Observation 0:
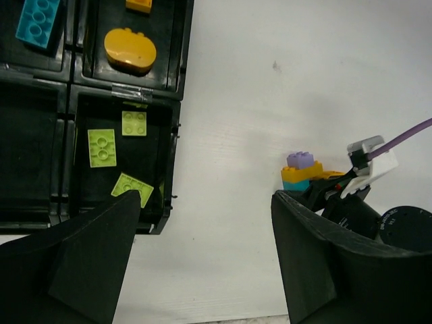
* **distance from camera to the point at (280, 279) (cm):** 48
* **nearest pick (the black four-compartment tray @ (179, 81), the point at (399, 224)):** point at (399, 224)
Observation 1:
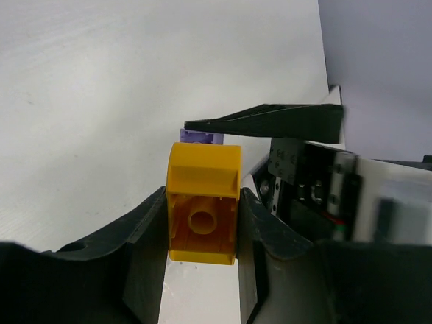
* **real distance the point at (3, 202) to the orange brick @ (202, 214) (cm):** 23
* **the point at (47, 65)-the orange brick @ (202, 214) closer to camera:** orange brick @ (202, 214)
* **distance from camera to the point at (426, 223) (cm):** 11
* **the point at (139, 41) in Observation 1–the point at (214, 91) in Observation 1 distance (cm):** 14
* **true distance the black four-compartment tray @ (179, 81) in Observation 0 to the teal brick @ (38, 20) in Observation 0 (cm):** 18
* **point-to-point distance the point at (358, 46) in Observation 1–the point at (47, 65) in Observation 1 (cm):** 64
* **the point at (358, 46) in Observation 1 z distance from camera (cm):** 65
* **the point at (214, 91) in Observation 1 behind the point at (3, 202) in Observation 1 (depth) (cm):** 17
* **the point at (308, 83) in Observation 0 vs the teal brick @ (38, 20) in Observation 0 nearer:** teal brick @ (38, 20) in Observation 0
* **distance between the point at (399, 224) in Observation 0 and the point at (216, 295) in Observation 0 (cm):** 30
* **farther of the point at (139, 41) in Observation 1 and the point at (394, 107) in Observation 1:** point at (394, 107) in Observation 1
